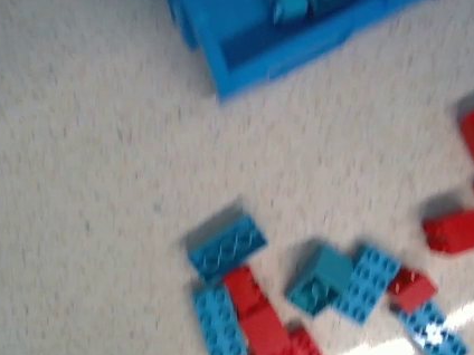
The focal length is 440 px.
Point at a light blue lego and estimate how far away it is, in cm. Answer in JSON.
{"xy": [376, 268], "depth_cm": 36.5}
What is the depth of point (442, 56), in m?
0.374
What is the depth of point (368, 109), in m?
0.378
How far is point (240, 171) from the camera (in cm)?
38.2
